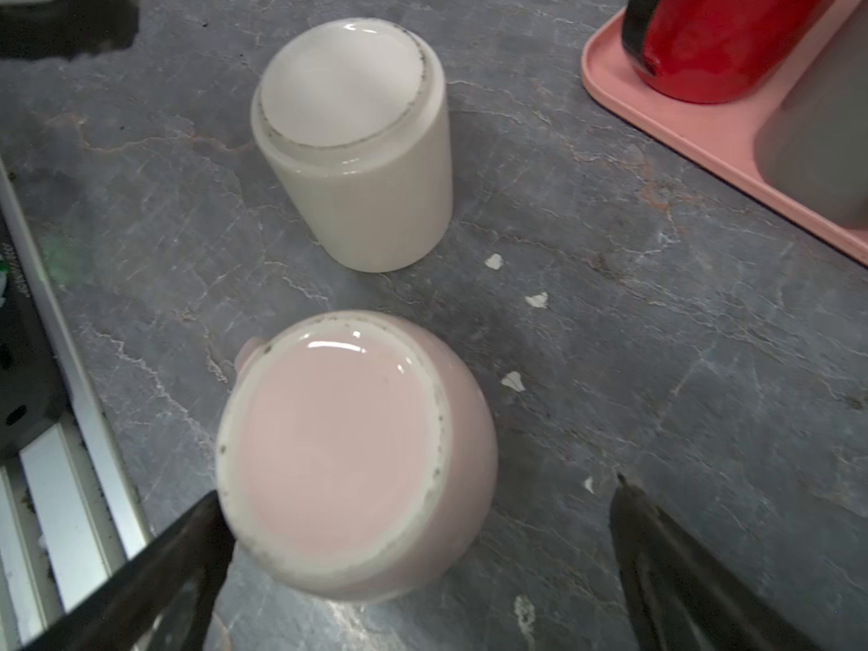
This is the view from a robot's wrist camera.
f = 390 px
Prompt: Suppose someone pokes the pink tray @ (712, 133) so it slides left in the picture; does it go away from the centre or toward the centre of the frame? Return JSON.
Response: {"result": "toward the centre"}

Prompt: If the two objects were slid sideways until they lined up along the camera's line of sight, which would be blocked from view, the white cylinder @ (349, 105) or the cream mug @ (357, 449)? Return JSON.
Response: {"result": "the white cylinder"}

Prompt: Would you need to add to the pink tray @ (712, 133)'s x-coordinate to reach the centre's x? Return JSON.
Response: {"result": "no"}

